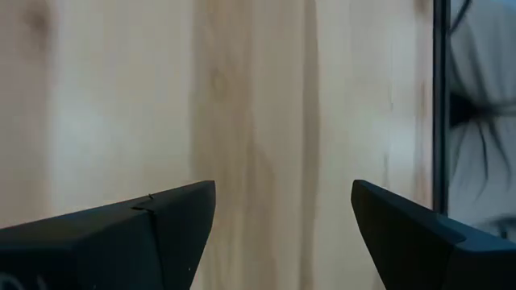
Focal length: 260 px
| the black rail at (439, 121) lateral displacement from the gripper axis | Right by 16.8cm |
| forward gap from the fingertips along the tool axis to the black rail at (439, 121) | 15.7cm |
